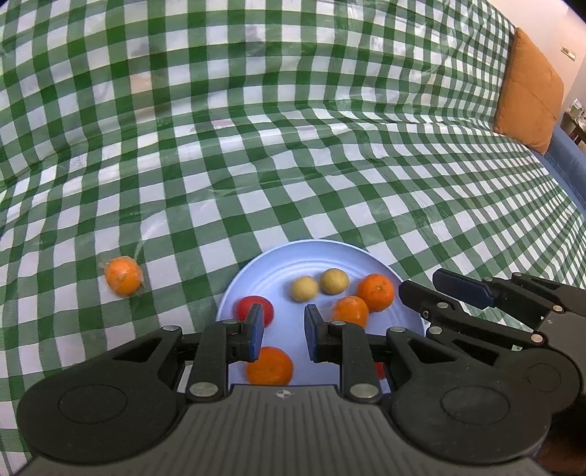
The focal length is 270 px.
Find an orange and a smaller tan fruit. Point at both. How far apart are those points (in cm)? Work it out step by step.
Orange: at (273, 367), depth: about 19.7 cm
Smaller tan fruit: at (334, 281), depth: about 25.9 cm
Gap in the image plane: about 8.3 cm
Depth gap = 25.9 - 19.7 = 6.2 cm
Straight-line distance = sqrt(gap in the image plane^2 + depth gap^2) = sqrt(8.3^2 + 6.2^2) = 10.4 cm
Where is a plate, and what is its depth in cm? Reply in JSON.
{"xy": [269, 275], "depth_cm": 26.5}
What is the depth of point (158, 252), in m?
0.269
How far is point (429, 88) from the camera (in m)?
0.511
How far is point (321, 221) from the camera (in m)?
0.322
